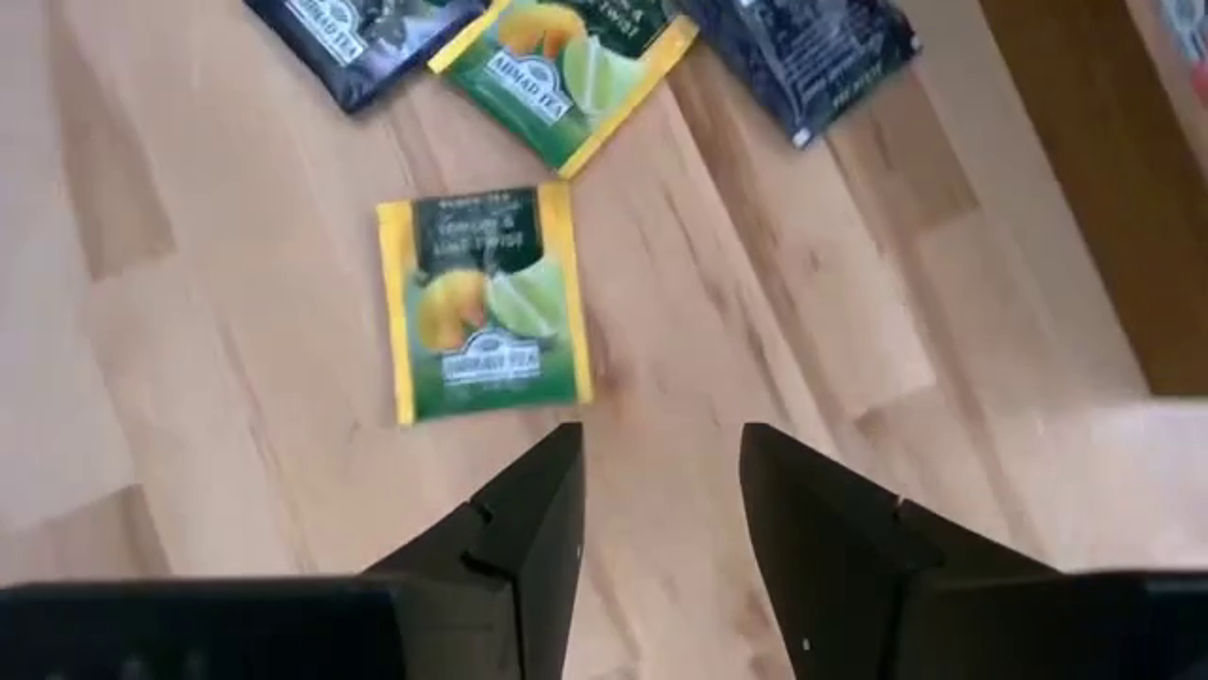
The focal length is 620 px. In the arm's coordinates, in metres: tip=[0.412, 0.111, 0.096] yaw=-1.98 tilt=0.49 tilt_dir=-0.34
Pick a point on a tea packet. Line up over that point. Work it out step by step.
Tea packet: pixel (480, 265)
Where the gripper would land: (657, 432)
Gap right in the picture ~ -0.060 m
Gap up in the picture ~ 0.057 m
Picture right, in the arm's axes = (cos(yaw), sin(yaw)) = (cos(-1.98), sin(-1.98)) = (-0.398, -0.917)
Picture up, in the arm's axes = (-sin(yaw), cos(yaw)) = (0.917, -0.398)
Move = gap right * picture right + gap up * picture up = -0.060 * (-0.398, -0.917) + 0.057 * (0.917, -0.398) = (0.076, 0.032) m
New position = tip + move = (0.412, 0.111) + (0.076, 0.032) = (0.488, 0.143) m
Distance to move = sqrt(0.076**2 + 0.032**2) = 0.082 m
Already lined up (within 0.02 m)? 0.082 >= 0.02, so no
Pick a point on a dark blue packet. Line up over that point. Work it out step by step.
Dark blue packet: pixel (812, 50)
Where the gripper would land: (657, 432)
Gap right in the picture ~ 0.057 m
Gap up in the picture ~ 0.137 m
Picture right, in the arm's axes = (cos(yaw), sin(yaw)) = (cos(-1.98), sin(-1.98)) = (-0.398, -0.917)
Picture up, in the arm's axes = (-sin(yaw), cos(yaw)) = (0.917, -0.398)
Move = gap right * picture right + gap up * picture up = 0.057 * (-0.398, -0.917) + 0.137 * (0.917, -0.398) = (0.103, -0.107) m
New position = tip + move = (0.412, 0.111) + (0.103, -0.107) = (0.515, 0.004) m
Distance to move = sqrt(0.103**2 + (-0.107)**2) = 0.149 m
Already lined up (within 0.02 m)? 0.149 >= 0.02, so no
